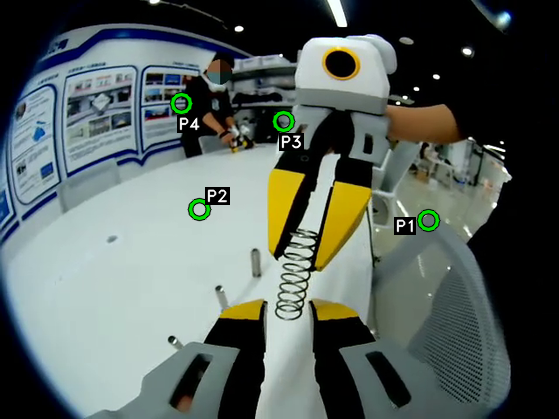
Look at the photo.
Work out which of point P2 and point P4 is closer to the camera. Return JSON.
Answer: {"estimate": "point P2"}
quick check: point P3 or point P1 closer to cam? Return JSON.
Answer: {"estimate": "point P1"}
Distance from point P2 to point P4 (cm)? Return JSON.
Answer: {"estimate_cm": 230.2}
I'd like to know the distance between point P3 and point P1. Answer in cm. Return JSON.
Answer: {"estimate_cm": 248.3}
